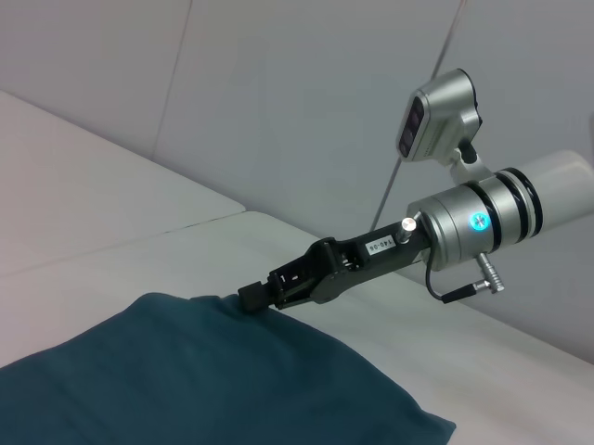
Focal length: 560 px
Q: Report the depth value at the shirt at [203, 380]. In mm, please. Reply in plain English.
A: The estimated depth of the shirt at [203, 380] from the camera is 401 mm.
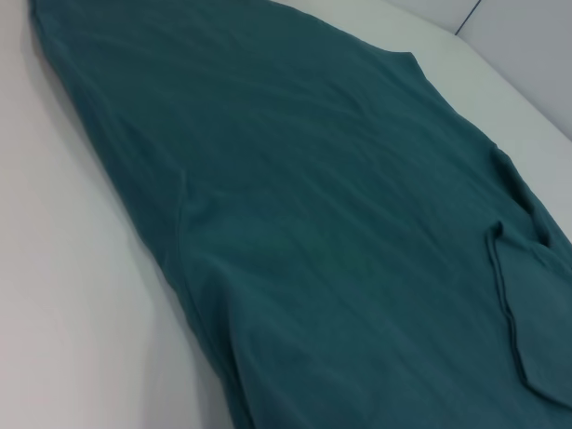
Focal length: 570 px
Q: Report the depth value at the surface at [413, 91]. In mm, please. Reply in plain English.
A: The estimated depth of the surface at [413, 91] from the camera is 709 mm.
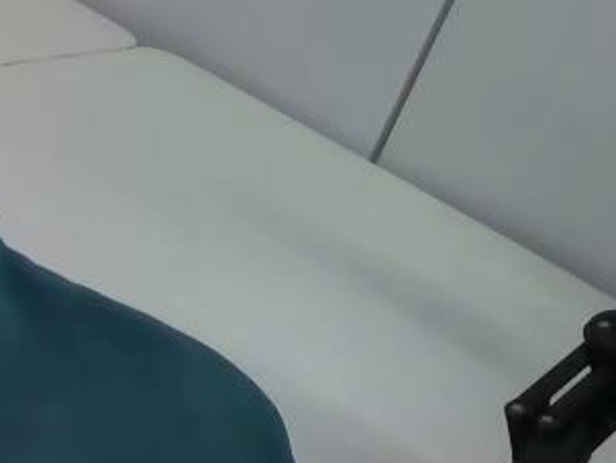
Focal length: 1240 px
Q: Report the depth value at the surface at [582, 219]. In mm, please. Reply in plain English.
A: The estimated depth of the surface at [582, 219] from the camera is 837 mm.
